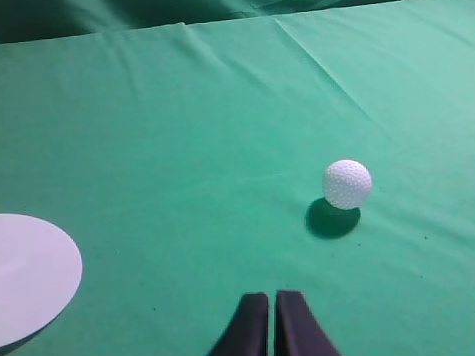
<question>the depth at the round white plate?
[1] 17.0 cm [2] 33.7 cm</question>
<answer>2</answer>
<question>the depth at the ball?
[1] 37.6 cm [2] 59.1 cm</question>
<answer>1</answer>
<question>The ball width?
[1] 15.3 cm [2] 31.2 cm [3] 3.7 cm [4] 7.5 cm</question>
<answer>3</answer>
